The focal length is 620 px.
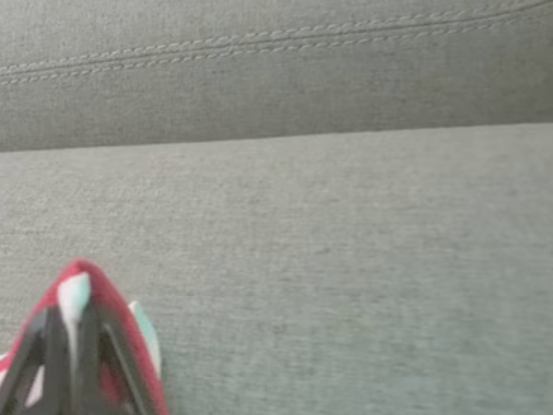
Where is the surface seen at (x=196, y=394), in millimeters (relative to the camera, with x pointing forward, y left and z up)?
(148, 18, -44)

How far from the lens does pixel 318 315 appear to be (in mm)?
167

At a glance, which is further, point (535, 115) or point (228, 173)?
point (535, 115)

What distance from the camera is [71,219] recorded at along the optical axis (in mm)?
204

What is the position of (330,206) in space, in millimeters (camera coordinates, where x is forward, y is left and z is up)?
(203, -15, 0)

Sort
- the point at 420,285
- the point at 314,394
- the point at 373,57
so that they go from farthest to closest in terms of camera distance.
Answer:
the point at 373,57 → the point at 420,285 → the point at 314,394

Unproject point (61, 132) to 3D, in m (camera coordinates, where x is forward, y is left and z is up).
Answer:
(0.363, 0.125, 0.047)

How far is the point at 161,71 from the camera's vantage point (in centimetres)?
35.5

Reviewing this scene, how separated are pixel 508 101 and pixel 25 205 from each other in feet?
0.83

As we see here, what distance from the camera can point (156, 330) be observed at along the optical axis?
0.16m

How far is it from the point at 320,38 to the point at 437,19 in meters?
0.05

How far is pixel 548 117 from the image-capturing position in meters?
0.37

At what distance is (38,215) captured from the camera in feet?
0.68

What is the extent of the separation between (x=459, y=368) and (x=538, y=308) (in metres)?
0.03

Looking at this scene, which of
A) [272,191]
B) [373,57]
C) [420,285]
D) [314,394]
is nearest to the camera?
[314,394]

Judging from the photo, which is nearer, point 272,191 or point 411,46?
point 272,191

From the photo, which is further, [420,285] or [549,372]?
[420,285]

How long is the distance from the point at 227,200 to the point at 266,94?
16.0 centimetres

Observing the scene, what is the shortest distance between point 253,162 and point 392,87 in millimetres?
152

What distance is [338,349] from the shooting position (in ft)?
0.52

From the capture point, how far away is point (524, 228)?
19.2cm

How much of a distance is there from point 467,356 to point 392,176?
0.236ft

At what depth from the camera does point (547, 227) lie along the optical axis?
0.19 m
